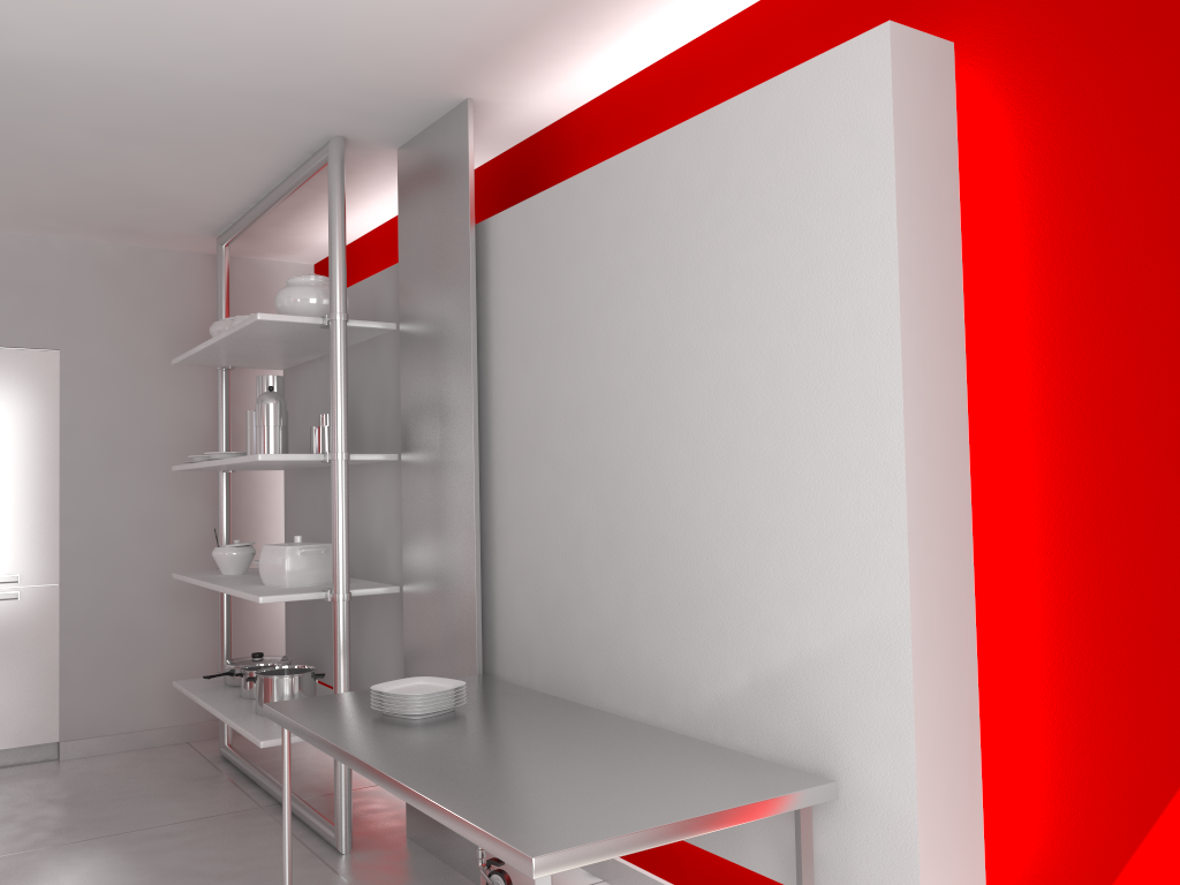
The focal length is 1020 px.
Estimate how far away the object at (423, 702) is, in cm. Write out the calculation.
Endpoints: (370, 704), (464, 700)
Real size ~ 25.8 cm
Size in pixels = sqrt((464 - 370)**2 + (704 - 700)**2) = 94 px
Distance from the camera = focal length * real size / size in pixels = 1020 * 25.8 / 94 = 280.0 cm
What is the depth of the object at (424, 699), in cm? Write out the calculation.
Endpoints: (370, 701), (465, 698)
Real size ~ 26.0 cm
Size in pixels = sqrt((465 - 370)**2 + (701 - 698)**2) = 95 px
Distance from the camera = focal length * real size / size in pixels = 1020 * 26.0 / 95 = 279.2 cm
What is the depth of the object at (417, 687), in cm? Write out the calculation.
Endpoints: (371, 686), (464, 686)
Real size ~ 25.6 cm
Size in pixels = 464 - 371 = 93 px
Distance from the camera = focal length * real size / size in pixels = 1020 * 25.6 / 93 = 280.8 cm
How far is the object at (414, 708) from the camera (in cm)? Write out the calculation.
Endpoints: (370, 703), (457, 706)
Real size ~ 23.8 cm
Size in pixels = sqrt((457 - 370)**2 + (706 - 703)**2) = 87 px
Distance from the camera = focal length * real size / size in pixels = 1020 * 23.8 / 87 = 279.0 cm
